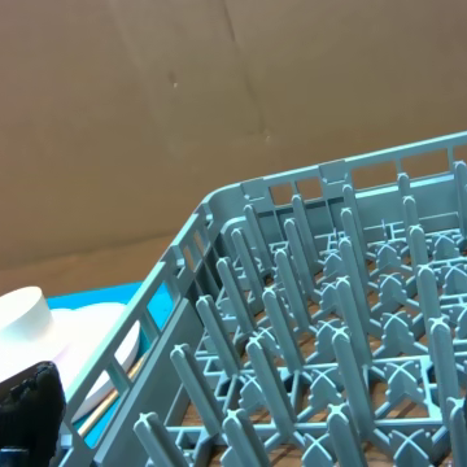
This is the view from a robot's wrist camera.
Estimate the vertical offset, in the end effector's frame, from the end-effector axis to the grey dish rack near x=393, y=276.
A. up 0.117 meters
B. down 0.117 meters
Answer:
B
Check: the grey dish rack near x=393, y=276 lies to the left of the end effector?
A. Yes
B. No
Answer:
B
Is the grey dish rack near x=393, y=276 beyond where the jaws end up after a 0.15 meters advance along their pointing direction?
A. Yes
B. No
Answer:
A
